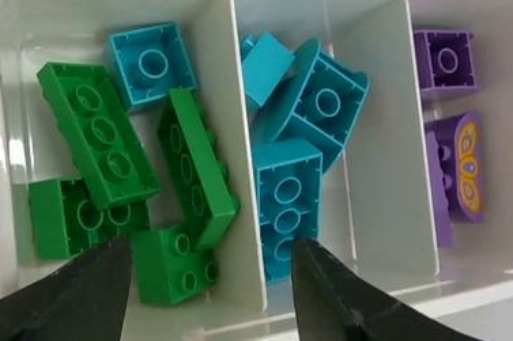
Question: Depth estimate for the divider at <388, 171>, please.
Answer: It's about 0.257 meters away.

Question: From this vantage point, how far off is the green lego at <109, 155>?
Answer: Around 0.215 meters.

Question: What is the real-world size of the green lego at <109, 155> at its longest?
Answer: close to 0.064 meters

